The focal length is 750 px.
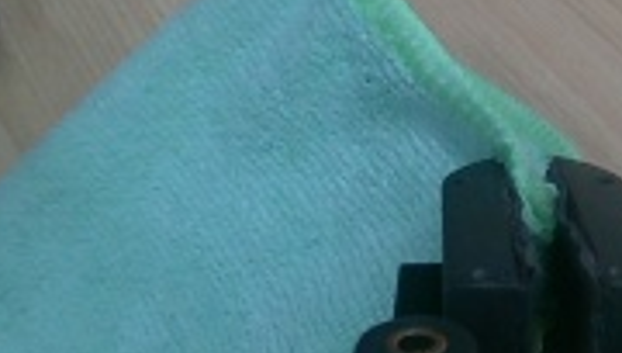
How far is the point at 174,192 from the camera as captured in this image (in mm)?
189

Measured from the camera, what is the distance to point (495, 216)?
8.7cm

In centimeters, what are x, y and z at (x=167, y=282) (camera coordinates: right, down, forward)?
(-3.2, 2.4, 18.2)

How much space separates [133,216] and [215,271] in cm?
2.7

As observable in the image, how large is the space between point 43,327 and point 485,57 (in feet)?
0.416

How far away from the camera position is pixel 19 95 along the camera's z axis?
0.728ft

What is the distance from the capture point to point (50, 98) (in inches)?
8.63

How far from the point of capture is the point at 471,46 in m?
0.204

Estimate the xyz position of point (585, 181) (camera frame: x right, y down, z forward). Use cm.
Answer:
(3.6, 0.1, 9.5)

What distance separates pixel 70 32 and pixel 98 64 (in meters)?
0.015

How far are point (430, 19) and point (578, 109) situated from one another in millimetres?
50

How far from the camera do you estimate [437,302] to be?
0.278 ft

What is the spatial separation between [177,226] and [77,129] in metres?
0.041

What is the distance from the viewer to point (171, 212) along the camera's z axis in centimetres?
18.8

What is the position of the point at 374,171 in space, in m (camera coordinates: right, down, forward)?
(0.015, -0.001, 0.167)

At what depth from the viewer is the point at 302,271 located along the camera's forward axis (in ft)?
0.559

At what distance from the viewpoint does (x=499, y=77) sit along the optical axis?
19.7cm
